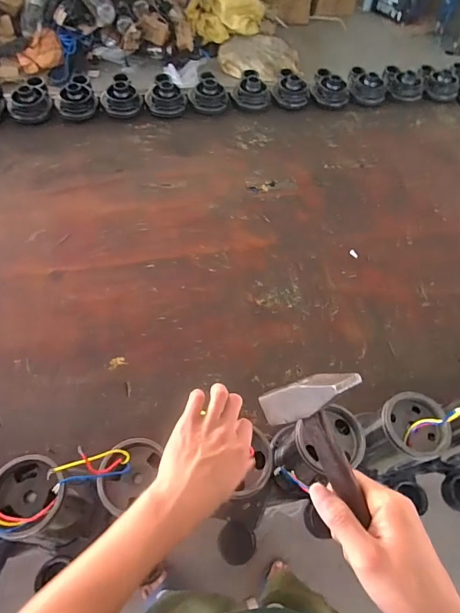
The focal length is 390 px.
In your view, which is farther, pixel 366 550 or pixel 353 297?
pixel 353 297

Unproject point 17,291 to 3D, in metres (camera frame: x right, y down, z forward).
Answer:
(-0.447, -0.032, 0.811)

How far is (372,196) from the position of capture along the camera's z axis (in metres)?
1.034

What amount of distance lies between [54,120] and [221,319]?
0.824m

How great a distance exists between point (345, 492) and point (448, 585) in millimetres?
92

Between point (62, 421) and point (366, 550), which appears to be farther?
point (62, 421)

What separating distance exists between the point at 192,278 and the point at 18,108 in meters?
0.747

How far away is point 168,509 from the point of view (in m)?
0.356

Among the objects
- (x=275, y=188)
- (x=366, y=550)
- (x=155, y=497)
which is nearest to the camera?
(x=366, y=550)

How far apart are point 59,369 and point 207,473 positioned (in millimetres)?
461

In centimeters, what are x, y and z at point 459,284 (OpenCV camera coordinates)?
(53.5, -5.2, 89.9)

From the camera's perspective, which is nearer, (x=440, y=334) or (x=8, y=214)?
(x=440, y=334)

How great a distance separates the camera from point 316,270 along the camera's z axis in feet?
2.935

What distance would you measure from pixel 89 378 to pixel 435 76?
141.6 centimetres

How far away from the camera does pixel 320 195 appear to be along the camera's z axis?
3.367 ft

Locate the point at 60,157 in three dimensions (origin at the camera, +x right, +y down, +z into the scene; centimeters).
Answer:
(-45.3, -39.7, 102.8)

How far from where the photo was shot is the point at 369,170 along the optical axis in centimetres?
109.1

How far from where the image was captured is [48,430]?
0.678m

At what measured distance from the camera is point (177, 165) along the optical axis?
3.409 feet

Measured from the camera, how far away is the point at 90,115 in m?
1.148

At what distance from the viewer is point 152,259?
87.4cm

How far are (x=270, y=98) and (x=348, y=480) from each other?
1.201 metres

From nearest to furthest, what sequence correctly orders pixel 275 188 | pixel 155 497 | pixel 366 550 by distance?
pixel 366 550 < pixel 155 497 < pixel 275 188
